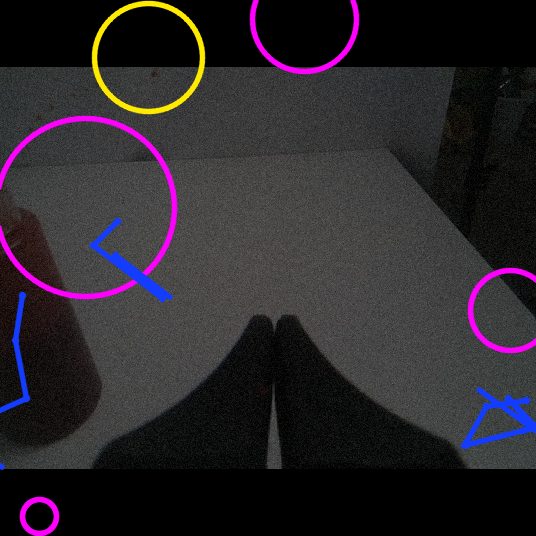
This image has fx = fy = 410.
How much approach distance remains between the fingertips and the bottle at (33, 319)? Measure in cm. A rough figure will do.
11cm.
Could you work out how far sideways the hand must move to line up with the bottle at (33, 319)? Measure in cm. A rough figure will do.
Left by 13cm.
